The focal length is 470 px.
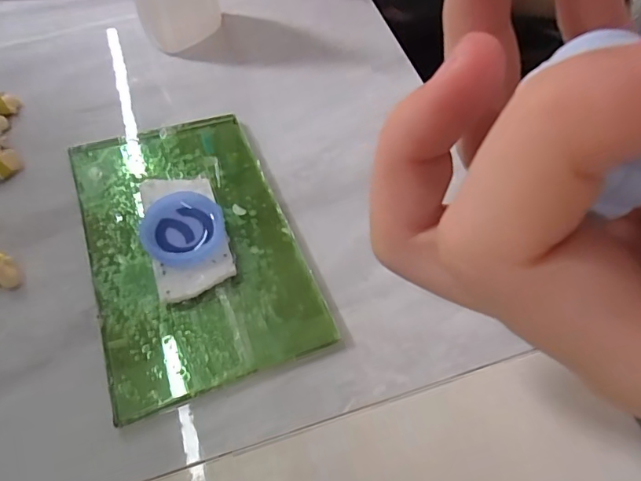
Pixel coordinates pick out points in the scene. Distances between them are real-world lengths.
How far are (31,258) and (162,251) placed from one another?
1.83 inches

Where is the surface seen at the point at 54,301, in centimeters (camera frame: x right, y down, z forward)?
(-8.6, 2.0, 15.1)

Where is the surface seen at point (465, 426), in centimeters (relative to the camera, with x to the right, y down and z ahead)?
(4.3, 5.5, 13.8)

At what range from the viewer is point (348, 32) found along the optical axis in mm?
228

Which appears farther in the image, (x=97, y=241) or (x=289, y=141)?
(x=289, y=141)

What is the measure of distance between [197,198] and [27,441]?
8.8 centimetres

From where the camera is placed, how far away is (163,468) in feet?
0.42

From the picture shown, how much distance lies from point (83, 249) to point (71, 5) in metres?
0.14

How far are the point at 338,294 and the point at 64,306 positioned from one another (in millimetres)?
89

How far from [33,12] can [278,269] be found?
0.592 ft

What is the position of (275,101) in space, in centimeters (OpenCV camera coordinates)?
(-1.9, -5.8, 20.2)

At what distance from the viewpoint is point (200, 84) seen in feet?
0.68

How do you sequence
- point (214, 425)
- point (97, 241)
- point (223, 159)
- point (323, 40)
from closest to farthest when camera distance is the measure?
1. point (214, 425)
2. point (97, 241)
3. point (223, 159)
4. point (323, 40)

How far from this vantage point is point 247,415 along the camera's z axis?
0.14 metres

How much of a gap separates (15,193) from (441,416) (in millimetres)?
165

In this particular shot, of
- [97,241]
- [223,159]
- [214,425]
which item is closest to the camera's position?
[214,425]

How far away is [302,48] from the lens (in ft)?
0.73

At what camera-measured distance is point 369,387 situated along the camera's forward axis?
142mm

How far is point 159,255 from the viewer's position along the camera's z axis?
0.15 meters

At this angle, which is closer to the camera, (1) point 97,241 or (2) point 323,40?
(1) point 97,241

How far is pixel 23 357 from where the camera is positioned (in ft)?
0.46

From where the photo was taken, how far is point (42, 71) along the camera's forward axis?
0.21 m

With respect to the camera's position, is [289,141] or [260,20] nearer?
[289,141]
